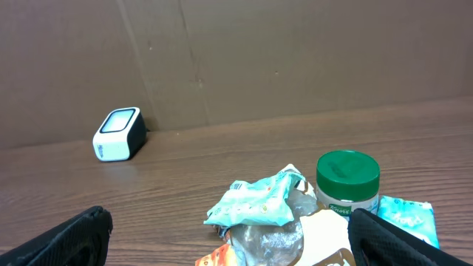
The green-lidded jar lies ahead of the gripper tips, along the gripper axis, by 14 centimetres.
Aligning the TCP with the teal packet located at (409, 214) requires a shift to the right.
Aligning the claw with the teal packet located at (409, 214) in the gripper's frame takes 19 centimetres right and 12 centimetres down.
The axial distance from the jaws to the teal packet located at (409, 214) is 13 centimetres.
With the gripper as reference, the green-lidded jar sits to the right.
